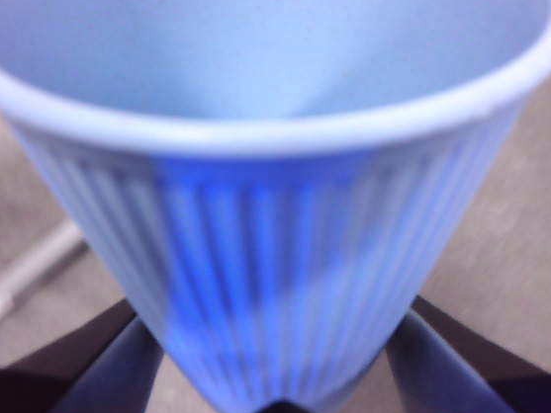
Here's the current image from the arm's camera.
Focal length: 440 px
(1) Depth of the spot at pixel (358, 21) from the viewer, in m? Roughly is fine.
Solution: Its depth is about 0.10 metres.
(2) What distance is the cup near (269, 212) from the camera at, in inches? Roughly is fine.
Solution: The camera is 2 inches from the cup near (269, 212).
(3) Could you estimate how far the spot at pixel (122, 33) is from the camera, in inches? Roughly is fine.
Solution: The camera is 4 inches from the spot at pixel (122, 33).
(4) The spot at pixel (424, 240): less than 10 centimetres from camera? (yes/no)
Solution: yes
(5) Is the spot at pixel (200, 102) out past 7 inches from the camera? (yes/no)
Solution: no
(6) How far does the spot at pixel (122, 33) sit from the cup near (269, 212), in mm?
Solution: approx 64 millimetres
